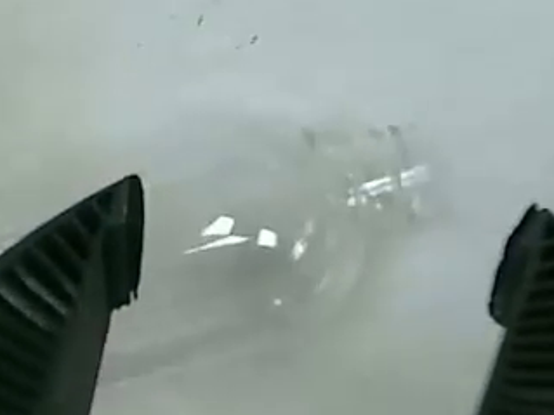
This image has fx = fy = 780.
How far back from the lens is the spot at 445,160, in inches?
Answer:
The camera sees the spot at 445,160 at a depth of 5.9 in.
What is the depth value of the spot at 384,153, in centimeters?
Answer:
Along the camera's viewing axis, the spot at 384,153 is 15.0 cm out.
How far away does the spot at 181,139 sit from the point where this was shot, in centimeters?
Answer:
Looking through the camera, the spot at 181,139 is about 14.9 cm away.
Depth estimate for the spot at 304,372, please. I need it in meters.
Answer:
From the viewpoint of this photo, the spot at 304,372 is 0.173 m away.
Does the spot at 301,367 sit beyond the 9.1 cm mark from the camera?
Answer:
yep
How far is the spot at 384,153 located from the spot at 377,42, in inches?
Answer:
Going straight from the spot at 384,153 to the spot at 377,42 covers 0.9 in.
